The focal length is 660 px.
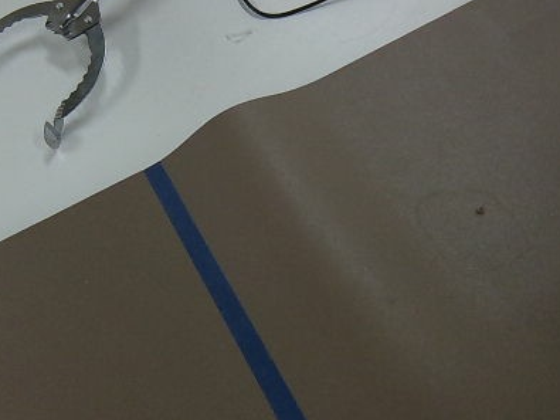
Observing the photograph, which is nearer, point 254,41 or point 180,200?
point 180,200

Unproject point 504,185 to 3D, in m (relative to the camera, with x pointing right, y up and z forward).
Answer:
(0.105, 0.012, 0.314)

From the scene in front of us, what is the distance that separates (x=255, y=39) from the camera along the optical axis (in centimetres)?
54.5

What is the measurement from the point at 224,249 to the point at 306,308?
51 mm

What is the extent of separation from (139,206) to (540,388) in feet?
0.67

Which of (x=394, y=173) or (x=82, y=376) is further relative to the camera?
(x=394, y=173)

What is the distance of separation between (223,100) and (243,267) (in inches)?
9.26

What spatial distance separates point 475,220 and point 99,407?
0.616 ft

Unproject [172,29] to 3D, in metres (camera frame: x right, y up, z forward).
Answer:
(-0.092, 0.153, 0.567)

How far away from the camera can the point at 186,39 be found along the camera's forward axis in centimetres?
55.7

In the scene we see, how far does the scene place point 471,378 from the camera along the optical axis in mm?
265

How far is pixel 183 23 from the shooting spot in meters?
0.57

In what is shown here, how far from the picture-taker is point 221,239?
0.32 m

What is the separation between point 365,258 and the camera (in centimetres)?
30.2

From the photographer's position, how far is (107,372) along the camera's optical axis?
289mm

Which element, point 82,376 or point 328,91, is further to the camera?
point 328,91

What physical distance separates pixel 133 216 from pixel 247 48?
9.84 inches

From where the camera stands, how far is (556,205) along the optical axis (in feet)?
1.00

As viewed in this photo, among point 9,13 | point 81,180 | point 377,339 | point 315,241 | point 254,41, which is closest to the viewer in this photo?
point 377,339

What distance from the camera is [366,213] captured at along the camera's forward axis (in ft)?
1.03

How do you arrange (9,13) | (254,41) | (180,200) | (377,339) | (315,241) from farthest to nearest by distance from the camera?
(9,13)
(254,41)
(180,200)
(315,241)
(377,339)

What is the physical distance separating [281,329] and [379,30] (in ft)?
1.05

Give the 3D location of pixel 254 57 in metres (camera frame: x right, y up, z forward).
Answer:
(-0.021, 0.122, 0.534)
